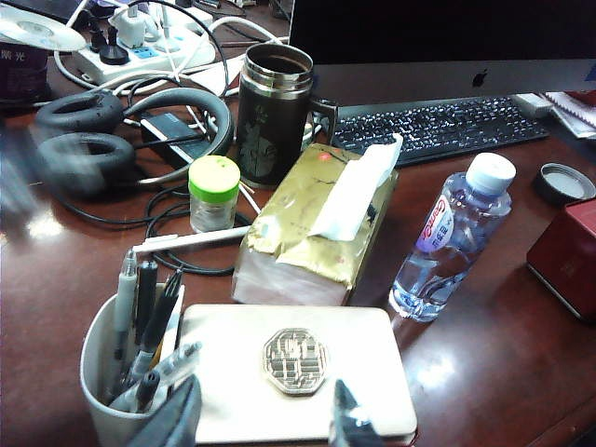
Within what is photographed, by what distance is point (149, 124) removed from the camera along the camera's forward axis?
21.67 inches

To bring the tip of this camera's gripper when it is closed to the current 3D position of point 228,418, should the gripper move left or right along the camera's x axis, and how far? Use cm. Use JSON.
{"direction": "left", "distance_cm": 3.5}

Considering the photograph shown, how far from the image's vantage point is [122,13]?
63.6 centimetres

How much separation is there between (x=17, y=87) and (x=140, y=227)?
27.6 cm

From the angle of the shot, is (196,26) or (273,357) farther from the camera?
(196,26)

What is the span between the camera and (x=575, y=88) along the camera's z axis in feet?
2.591

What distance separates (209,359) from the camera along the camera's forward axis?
27.4 centimetres

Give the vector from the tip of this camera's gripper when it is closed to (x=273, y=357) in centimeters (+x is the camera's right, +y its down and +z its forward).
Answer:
(-1.1, 5.1, 18.1)

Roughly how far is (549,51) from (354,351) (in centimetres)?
64.7

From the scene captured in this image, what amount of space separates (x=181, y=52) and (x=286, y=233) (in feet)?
1.559

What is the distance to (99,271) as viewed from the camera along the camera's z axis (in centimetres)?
41.5

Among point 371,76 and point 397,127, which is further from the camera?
point 397,127

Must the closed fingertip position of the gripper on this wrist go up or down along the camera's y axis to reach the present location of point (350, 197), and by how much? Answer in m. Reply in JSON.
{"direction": "up", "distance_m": 0.058}

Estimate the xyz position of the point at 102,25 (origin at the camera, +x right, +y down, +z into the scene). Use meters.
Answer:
(-0.318, -0.311, 0.674)

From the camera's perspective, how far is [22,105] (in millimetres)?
566

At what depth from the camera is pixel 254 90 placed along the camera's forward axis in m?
0.458

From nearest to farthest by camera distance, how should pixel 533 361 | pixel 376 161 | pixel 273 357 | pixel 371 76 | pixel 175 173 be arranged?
pixel 273 357 → pixel 376 161 → pixel 533 361 → pixel 175 173 → pixel 371 76

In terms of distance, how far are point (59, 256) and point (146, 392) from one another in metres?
0.257

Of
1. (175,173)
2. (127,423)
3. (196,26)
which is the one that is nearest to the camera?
(127,423)

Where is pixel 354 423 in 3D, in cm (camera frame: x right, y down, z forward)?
(1.0, 3.9, 8.2)

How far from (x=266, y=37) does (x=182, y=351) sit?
766 millimetres

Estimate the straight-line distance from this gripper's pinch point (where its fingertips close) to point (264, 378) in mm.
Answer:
187

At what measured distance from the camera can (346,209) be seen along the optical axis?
35.6cm

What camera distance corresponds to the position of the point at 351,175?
416 mm

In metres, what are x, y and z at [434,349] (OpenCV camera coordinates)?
(0.129, 0.126, 0.418)

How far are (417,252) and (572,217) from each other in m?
0.196

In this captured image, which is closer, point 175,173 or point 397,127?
point 175,173
